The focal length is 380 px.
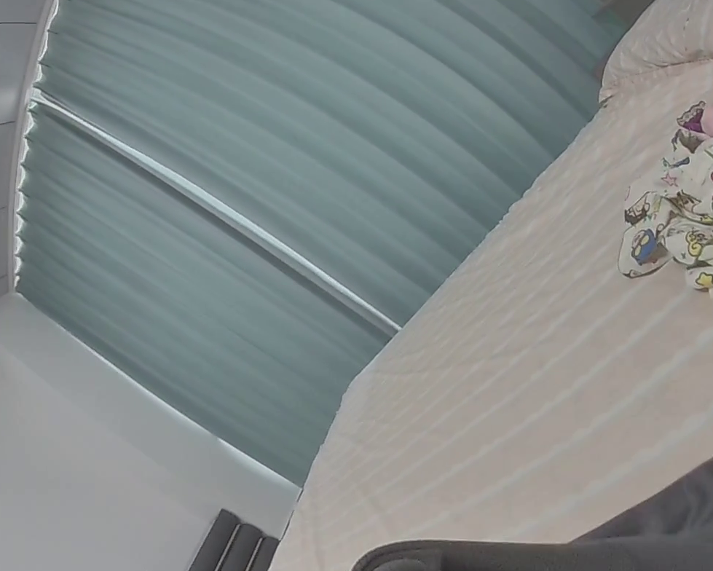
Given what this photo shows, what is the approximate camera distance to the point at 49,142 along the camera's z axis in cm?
191.8

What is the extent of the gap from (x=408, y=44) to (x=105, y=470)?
9.458ft

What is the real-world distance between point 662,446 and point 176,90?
6.961 ft

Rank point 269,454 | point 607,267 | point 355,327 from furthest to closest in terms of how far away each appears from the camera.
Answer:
point 269,454 > point 355,327 > point 607,267

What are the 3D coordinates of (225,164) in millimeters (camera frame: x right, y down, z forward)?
(-615, -599, 1787)

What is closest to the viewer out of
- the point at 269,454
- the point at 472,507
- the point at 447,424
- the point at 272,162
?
the point at 472,507

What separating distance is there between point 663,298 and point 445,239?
1.338 m

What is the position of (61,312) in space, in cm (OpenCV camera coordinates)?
(-220.8, 8.2, 241.2)

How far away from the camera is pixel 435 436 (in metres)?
0.654

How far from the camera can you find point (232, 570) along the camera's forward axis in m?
1.820

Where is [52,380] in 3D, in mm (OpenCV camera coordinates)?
(-2182, 549, 2186)

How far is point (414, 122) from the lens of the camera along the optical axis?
1.560 meters

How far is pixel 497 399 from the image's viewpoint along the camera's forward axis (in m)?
0.566

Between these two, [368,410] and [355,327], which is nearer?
[368,410]

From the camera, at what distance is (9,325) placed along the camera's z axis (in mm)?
2272

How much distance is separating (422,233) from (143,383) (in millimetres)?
2212

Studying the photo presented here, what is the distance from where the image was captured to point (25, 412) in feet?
6.454

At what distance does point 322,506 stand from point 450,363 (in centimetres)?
52.1

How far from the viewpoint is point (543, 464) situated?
37.7cm

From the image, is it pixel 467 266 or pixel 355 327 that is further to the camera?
pixel 355 327

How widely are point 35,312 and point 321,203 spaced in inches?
98.73

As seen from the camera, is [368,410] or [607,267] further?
[368,410]

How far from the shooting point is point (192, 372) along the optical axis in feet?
7.674
